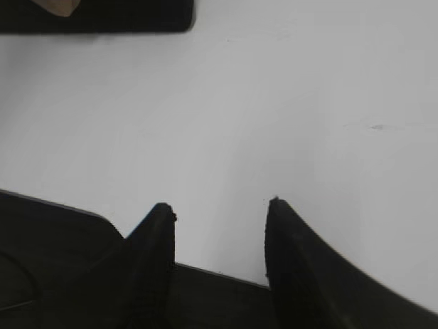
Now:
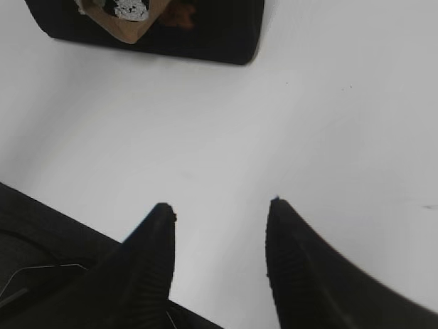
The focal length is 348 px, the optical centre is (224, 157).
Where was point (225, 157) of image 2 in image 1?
[179, 117]
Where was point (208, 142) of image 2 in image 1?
[159, 105]
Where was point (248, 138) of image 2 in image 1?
[199, 96]
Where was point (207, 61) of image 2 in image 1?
[148, 33]
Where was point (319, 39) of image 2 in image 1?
[252, 3]
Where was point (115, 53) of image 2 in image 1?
[50, 35]
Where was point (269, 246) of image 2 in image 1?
on the gripper
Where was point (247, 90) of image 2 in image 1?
[191, 54]
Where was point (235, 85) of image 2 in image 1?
[179, 50]
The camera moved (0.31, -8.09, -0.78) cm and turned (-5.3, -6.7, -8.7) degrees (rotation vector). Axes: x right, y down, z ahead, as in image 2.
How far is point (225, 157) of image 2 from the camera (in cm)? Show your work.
Match in image 1: (179, 117)
Lens distortion: small
Without the rotation = (179, 117) rotated by (5.3, 6.7, 8.7) degrees = (228, 81)
Parallax in y = 81 - 157 = -76 px
Pixels from centre = 81 - 157 = -76 px
Depth = (focal length · move down - pixels from centre · move ahead) / parallax = (348 · (-8.09) - (-76) · (-0.78)) / (-76) = (-2815.32 - 59.28) / (-76) = -2874.6 / (-76) = 37.8 cm
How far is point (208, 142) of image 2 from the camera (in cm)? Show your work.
Match in image 1: (159, 105)
Lens distortion: small
Without the rotation = (159, 105) rotated by (5.3, 6.7, 8.7) degrees = (210, 66)
Parallax in y = 66 - 142 = -76 px
Pixels from centre = 66 - 157 = -91 px
Depth = (focal length · move down - pixels from centre · move ahead) / parallax = (348 · (-8.09) - (-91) · (-0.78)) / (-76) = (-2815.32 - 70.98) / (-76) = -2886.3 / (-76) = 38.0 cm
